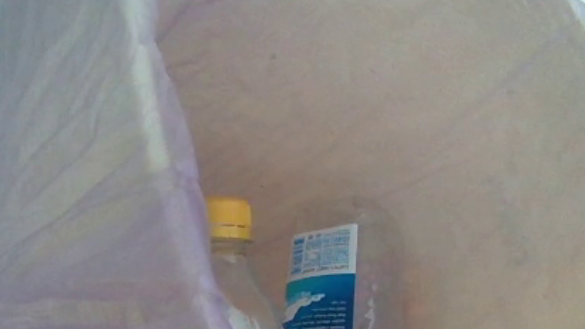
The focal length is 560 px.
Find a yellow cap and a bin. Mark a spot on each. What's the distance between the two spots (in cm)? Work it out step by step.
Yellow cap: at (229, 212), depth ≈ 23.8 cm
Bin: at (404, 59), depth ≈ 26.4 cm
Difference across the image ≈ 11.1 cm
Depth difference = 26.4 - 23.8 = 2.6 cm
Total distance = sqrt(difference across the image^2 + depth difference^2) = sqrt(11.1^2 + 2.6^2) = 11.4 cm
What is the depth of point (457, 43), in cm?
25.4
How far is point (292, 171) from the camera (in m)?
0.314
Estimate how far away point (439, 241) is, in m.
0.297
